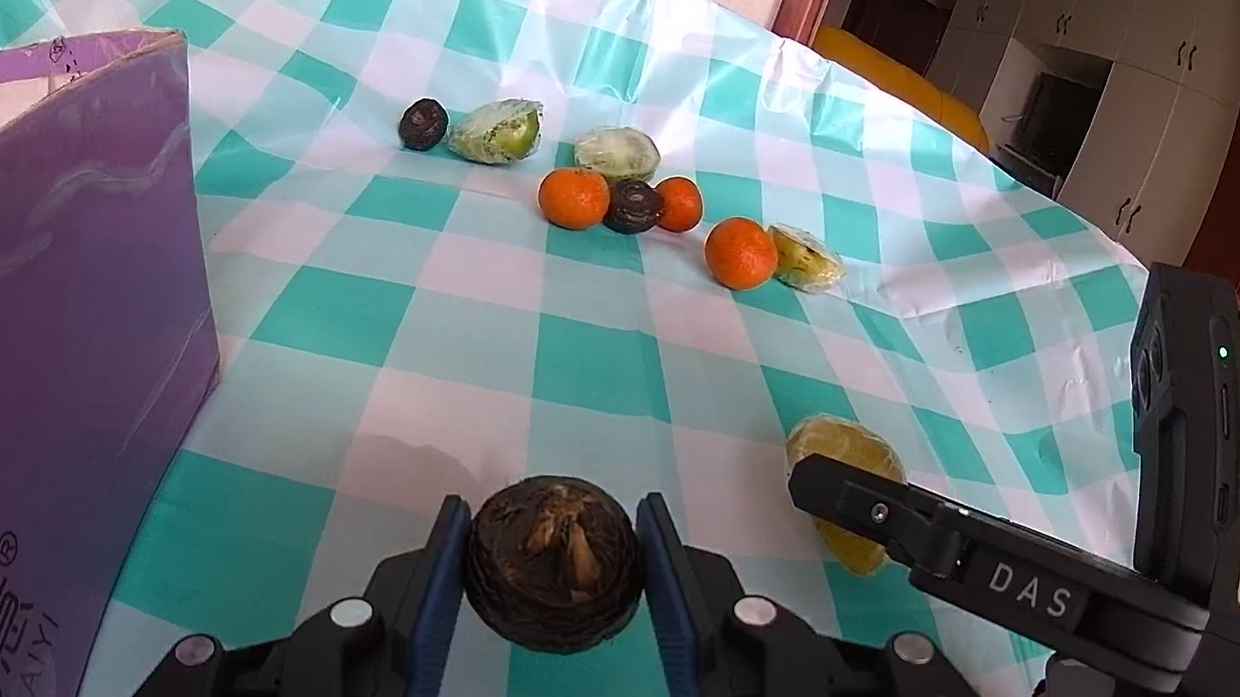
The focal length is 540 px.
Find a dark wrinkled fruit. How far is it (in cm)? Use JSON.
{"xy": [551, 555], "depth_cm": 9.8}
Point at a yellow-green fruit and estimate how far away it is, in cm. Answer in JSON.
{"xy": [844, 440], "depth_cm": 16.8}
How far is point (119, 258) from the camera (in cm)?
9.3
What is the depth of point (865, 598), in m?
0.167
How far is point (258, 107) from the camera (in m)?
0.278
